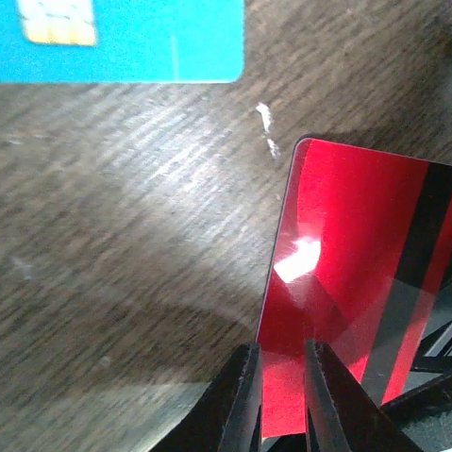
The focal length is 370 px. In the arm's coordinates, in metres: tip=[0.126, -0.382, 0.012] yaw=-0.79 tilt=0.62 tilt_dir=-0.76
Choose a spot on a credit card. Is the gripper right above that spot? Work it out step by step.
Credit card: at (370, 222)
Spot straight below the gripper: (276, 357)
Gap right in the picture ~ 0.027 m
Gap up in the picture ~ 0.033 m
Picture right, in the arm's axes = (cos(yaw), sin(yaw)) = (cos(-0.79), sin(-0.79)) = (0.704, -0.710)
Picture up, in the arm's axes = (-sin(yaw), cos(yaw)) = (0.710, 0.704)
Move = gap right * picture right + gap up * picture up = 0.027 * (0.704, -0.710) + 0.033 * (0.710, 0.704) = (0.042, 0.004) m
New position = tip + move = (0.126, -0.382) + (0.042, 0.004) = (0.168, -0.378) m
Length of the move = sqrt(0.042**2 + 0.004**2) = 0.042 m
Lined up (within 0.02 m)? 0.042 >= 0.02, so no
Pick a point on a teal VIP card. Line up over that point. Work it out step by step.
Teal VIP card: at (28, 40)
Spot straight below the gripper: (276, 357)
Gap right in the picture ~ -0.037 m
Gap up in the picture ~ 0.073 m
Picture right, in the arm's axes = (cos(yaw), sin(yaw)) = (cos(-0.79), sin(-0.79)) = (0.704, -0.710)
Picture up, in the arm's axes = (-sin(yaw), cos(yaw)) = (0.710, 0.704)
Move = gap right * picture right + gap up * picture up = -0.037 * (0.704, -0.710) + 0.073 * (0.710, 0.704) = (0.026, 0.078) m
New position = tip + move = (0.126, -0.382) + (0.026, 0.078) = (0.152, -0.304) m
Length of the move = sqrt(0.026**2 + 0.078**2) = 0.082 m
Lined up already (within 0.02 m)? 0.082 >= 0.02, so no
